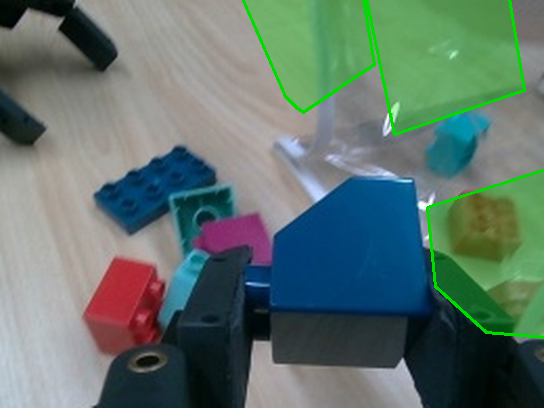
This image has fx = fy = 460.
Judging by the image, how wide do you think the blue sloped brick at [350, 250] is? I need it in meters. 0.030
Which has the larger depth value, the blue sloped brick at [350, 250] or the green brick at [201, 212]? green brick
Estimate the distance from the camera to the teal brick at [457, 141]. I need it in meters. 0.281
